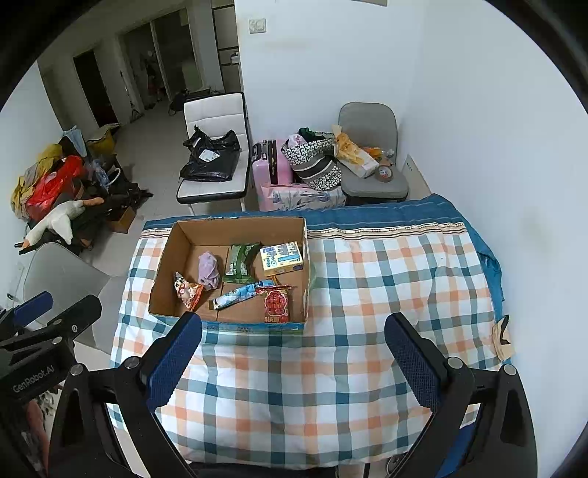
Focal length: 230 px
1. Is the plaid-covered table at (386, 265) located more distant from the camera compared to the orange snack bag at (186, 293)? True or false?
True
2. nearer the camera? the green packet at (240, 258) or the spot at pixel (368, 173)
The green packet at (240, 258)
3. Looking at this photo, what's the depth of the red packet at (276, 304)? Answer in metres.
0.488 m
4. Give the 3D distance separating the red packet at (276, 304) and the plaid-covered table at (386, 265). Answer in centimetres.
30.7 cm
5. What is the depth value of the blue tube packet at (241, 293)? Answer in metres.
0.511 m
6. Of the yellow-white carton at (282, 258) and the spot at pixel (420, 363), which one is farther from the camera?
The yellow-white carton at (282, 258)
